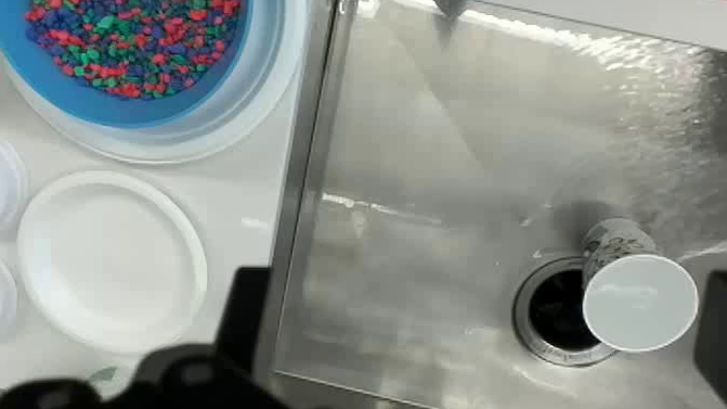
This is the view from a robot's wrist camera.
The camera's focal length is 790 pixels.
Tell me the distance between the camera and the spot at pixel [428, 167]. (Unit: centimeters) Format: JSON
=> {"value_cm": 74.6}
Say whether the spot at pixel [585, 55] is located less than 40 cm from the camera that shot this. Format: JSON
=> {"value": false}
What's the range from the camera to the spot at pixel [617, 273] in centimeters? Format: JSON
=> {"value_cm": 63.9}
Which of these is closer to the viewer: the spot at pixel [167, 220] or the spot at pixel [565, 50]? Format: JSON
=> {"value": "spot at pixel [167, 220]"}
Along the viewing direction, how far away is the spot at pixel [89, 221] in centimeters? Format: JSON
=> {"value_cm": 60.9}
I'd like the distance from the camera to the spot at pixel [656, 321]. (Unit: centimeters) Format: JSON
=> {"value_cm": 64.8}
